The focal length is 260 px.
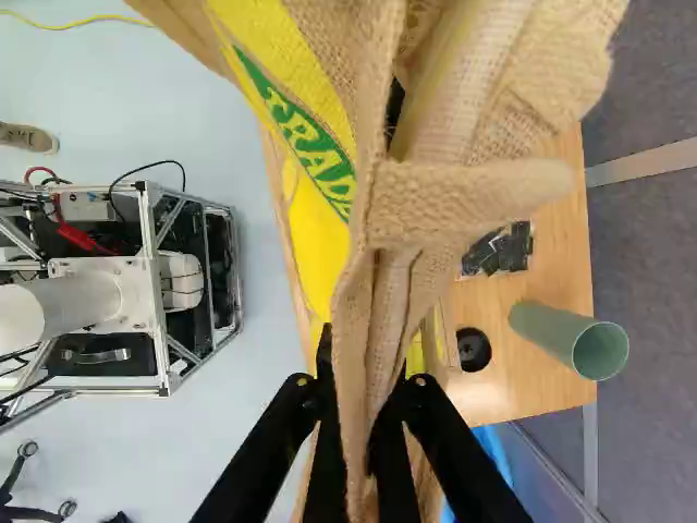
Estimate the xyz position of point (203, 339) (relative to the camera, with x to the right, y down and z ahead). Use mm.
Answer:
(-537, 236, 892)

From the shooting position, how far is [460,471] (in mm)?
88

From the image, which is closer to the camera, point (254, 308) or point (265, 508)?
point (265, 508)

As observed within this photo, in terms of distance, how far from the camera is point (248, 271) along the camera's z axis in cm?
119.7

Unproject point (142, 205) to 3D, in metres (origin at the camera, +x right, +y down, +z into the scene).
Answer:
(-0.512, -0.155, 0.607)

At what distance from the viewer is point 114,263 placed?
0.62 meters

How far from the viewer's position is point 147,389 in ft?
2.22

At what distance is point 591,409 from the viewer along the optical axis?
2.119ft

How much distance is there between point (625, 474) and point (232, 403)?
143.0 cm

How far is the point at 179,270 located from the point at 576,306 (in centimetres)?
99.7

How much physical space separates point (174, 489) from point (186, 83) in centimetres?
194.5

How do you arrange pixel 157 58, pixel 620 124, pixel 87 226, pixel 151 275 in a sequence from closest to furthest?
pixel 620 124, pixel 151 275, pixel 87 226, pixel 157 58

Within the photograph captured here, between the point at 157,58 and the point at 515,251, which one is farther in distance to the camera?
the point at 157,58

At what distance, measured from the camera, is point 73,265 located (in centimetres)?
61.4

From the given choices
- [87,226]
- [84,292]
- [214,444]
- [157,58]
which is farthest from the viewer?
[214,444]

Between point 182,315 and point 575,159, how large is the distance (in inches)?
43.67

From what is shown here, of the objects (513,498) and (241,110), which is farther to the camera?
(241,110)

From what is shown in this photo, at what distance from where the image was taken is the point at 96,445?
125.0 centimetres

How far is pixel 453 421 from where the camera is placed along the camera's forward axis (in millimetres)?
104

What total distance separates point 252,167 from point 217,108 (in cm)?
28.0

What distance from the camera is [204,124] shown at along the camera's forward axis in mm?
1110

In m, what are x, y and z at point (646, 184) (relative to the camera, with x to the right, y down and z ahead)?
(0.499, -0.150, 0.433)

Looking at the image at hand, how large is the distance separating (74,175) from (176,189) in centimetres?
44.9
